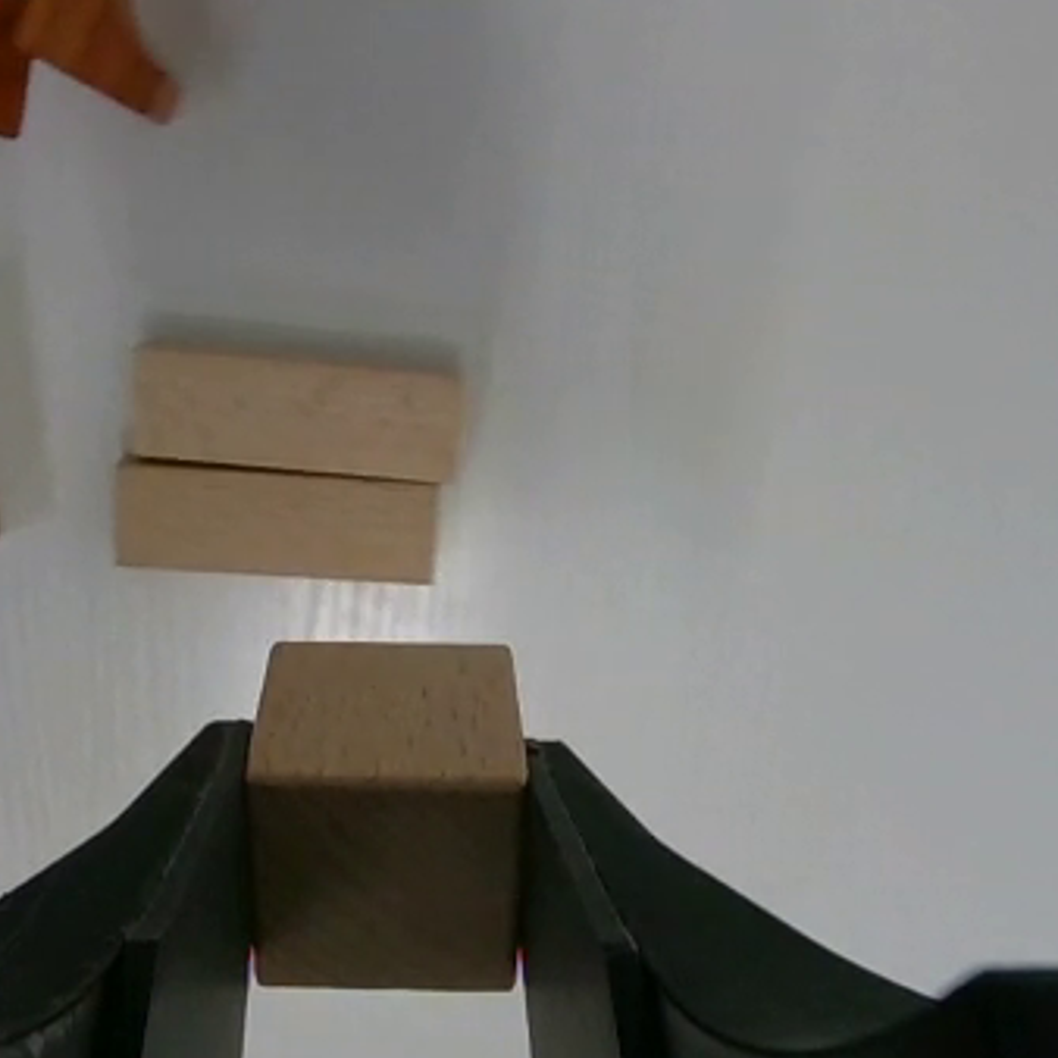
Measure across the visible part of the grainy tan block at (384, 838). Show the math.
Real span ≈ 3.9 cm
Endpoints: (382, 988), (388, 647)
Apparent span = √((388 - 382)² + (988 - 647)²) = 341 px
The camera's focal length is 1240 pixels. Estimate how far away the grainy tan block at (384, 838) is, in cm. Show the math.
Depth = focal length · real span / apparent span = 1240 · 3.9 / 341 = 14.2 cm
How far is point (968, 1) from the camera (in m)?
0.274
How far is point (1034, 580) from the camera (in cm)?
31.3
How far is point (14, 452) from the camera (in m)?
0.293
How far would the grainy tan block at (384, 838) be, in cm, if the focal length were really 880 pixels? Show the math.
Depth = focal length · real span / apparent span = 880 · 3.9 / 341 = 10.1 cm
